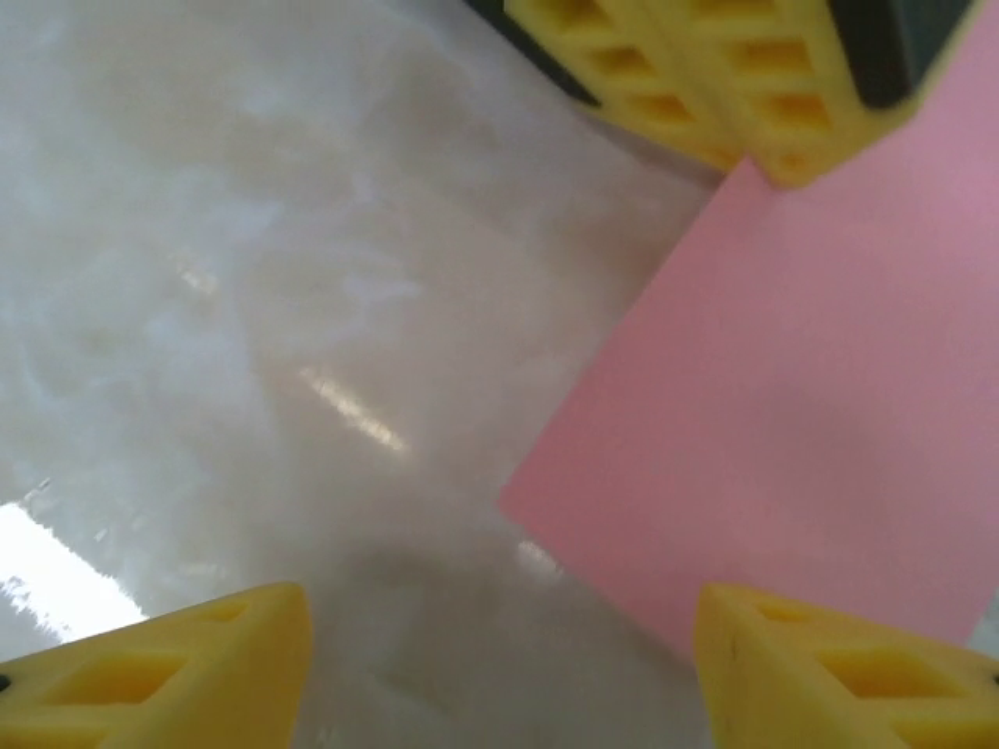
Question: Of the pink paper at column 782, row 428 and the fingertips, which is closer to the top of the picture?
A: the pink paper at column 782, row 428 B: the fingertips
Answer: A

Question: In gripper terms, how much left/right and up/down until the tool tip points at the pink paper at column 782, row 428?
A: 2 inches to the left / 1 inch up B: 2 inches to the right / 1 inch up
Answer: B

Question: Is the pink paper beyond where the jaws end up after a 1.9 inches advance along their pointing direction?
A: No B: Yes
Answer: A

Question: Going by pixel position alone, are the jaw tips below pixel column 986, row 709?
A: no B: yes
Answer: A

